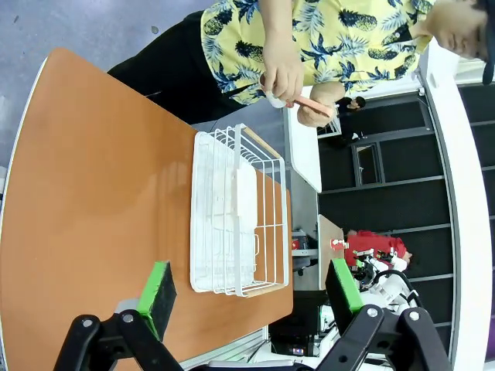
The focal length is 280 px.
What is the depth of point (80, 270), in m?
0.396
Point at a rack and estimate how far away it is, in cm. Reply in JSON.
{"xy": [224, 232], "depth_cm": 77.1}
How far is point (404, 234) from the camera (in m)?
4.539
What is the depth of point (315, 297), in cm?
211.6
